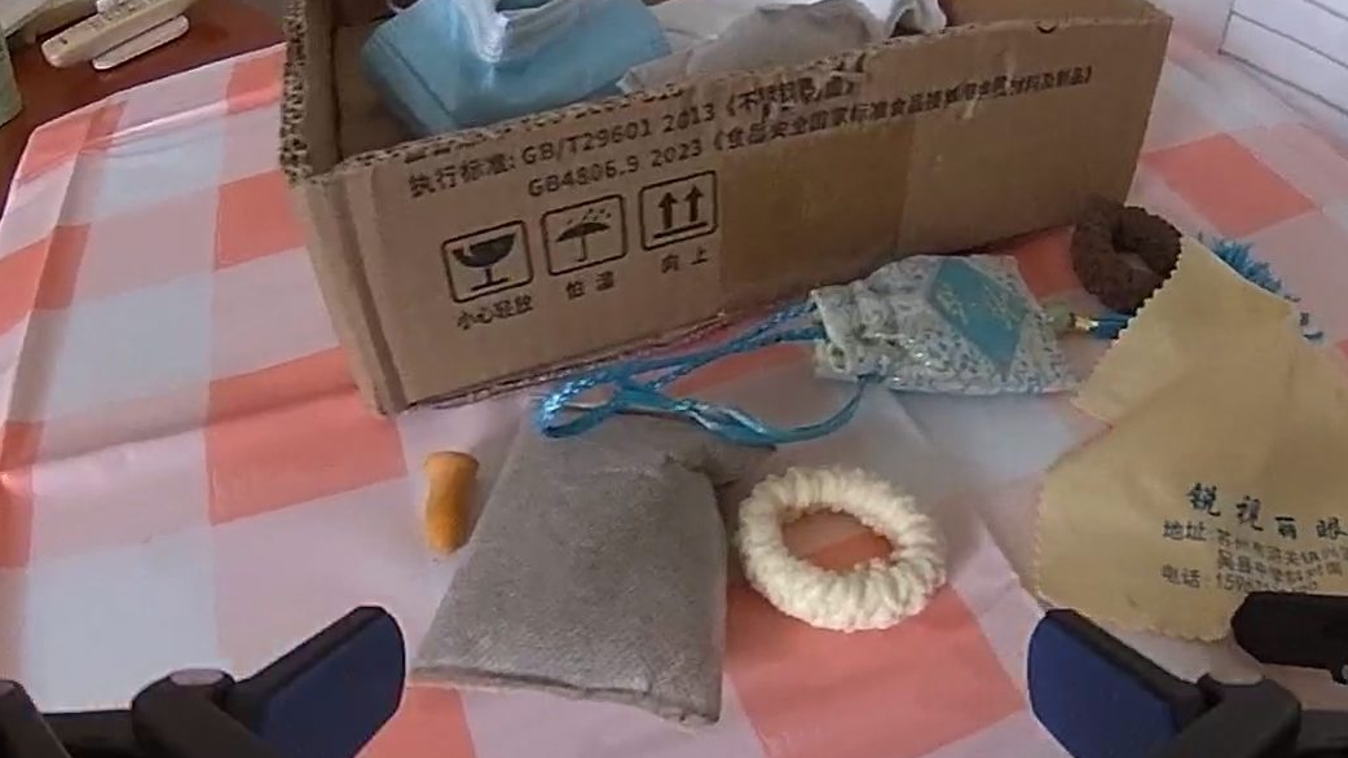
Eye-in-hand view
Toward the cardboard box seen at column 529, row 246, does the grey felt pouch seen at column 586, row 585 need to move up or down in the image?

up

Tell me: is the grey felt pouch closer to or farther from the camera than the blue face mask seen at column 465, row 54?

closer

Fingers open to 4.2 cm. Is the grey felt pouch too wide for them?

yes

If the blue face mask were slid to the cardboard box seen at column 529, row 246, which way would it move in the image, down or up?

down

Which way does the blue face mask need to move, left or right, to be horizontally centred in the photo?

right

